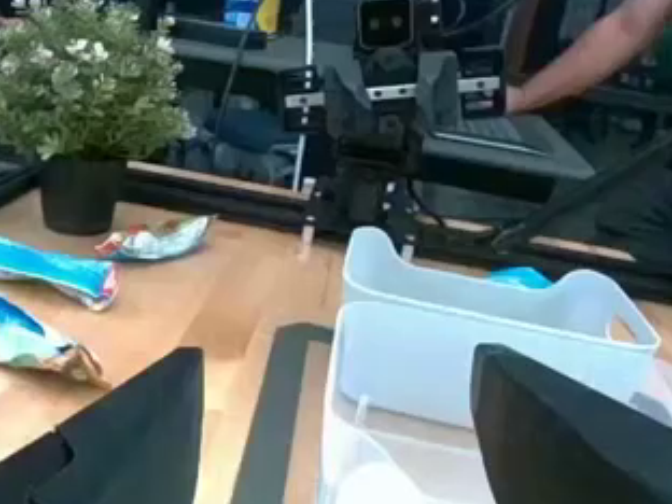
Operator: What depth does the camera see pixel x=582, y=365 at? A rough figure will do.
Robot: 44 centimeters
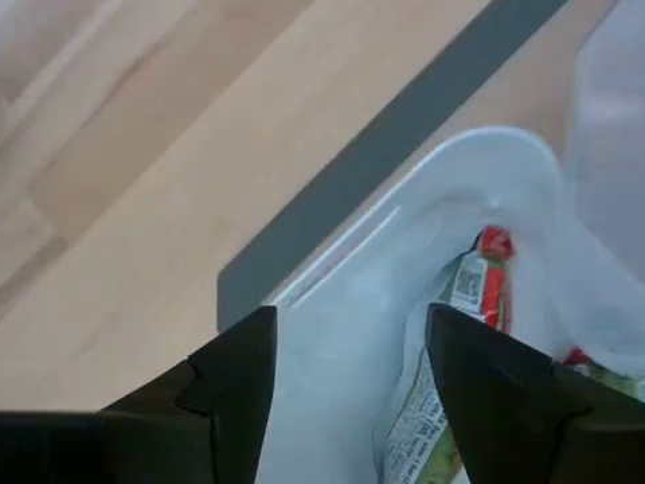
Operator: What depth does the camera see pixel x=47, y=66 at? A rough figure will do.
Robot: 25 centimeters
